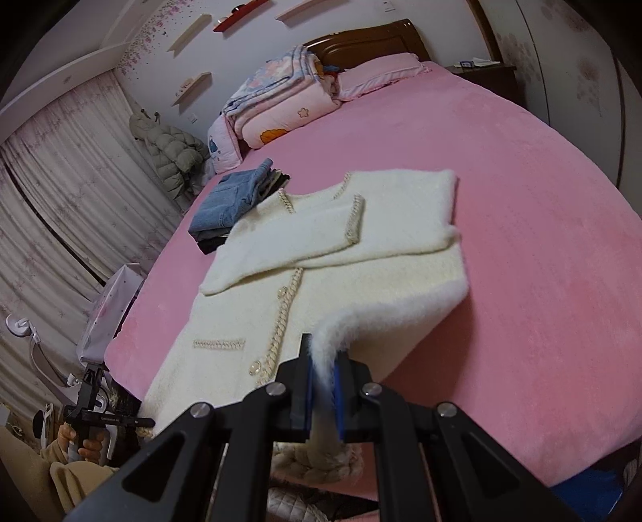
Where along the depth axis is the surface at [510, 271], counting from the camera in centimetres? Round it. Don't use digits.
twenty-two centimetres

Determine the distance from the surface at [116, 299] to the surface at [510, 271]. In centimetres, please. Round it. Don't use digits.
one hundred sixty-four centimetres

distance from camera to the surface at [236, 409] in centimetres? Round it. Don't use digits.
seven centimetres

I'd like the distance from the camera to the surface at [399, 256]. In centimetres, please. Round it. Don't use digits.
thirty-three centimetres

Say the depth of the surface at [320, 343]. In centimetres, please. Round it. Don't use digits.
eleven centimetres

Please determine how far apart the surface at [498, 281] and the surface at [236, 409] are. In centimetres, please. Round it. Don't use digits.
twenty-eight centimetres

what depth is the surface at [498, 281] at
In centimetres, please. Round it. Don't use digits.
twenty-three centimetres

